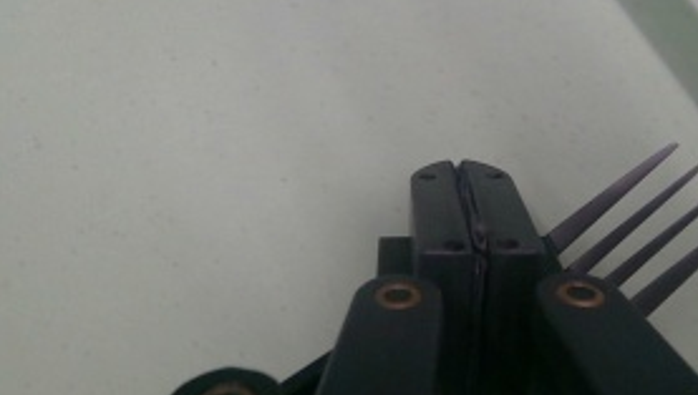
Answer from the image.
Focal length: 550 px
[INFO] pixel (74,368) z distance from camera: 4.6 in
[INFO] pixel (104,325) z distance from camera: 4.6 in
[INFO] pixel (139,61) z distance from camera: 5.3 in
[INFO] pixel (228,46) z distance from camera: 5.3 in
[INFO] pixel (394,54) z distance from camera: 5.1 in
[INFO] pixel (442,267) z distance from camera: 2.9 in
